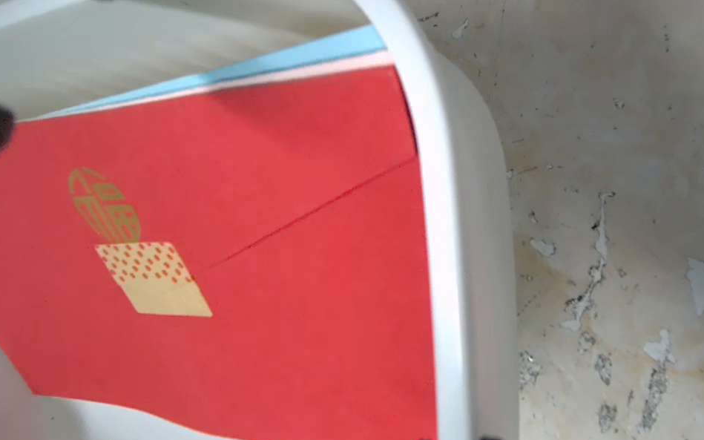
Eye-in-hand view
What's the camera depth reading for pixel [285, 132]? I need it in mm. 126 millimeters
What's the camera depth reading for pixel [161, 339]? I need it in mm. 186 millimeters
What's the camera depth reading for pixel [618, 335]? I need it in mm. 191 millimeters
What's the camera depth reading for pixel [314, 156]? I need it in mm. 124 millimeters
What's the camera depth reading for pixel [449, 404]? I need it in mm. 75 millimeters
What's the camera depth reading for pixel [203, 415]? I need it in mm. 193 millimeters
please estimate depth for pixel [478, 417]
I need it in mm. 77 millimeters
